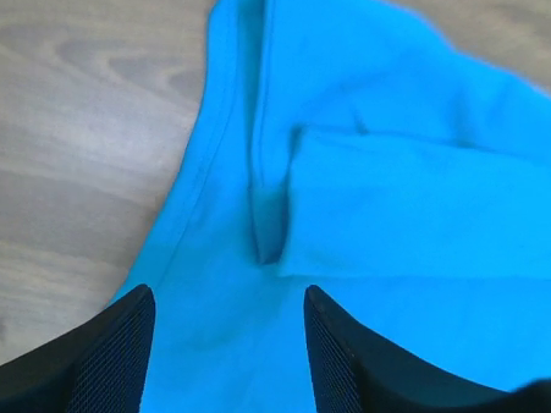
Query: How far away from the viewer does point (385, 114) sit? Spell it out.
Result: twenty-four centimetres
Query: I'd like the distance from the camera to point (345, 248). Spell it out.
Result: twenty-three centimetres
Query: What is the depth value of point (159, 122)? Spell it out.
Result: twenty-two centimetres
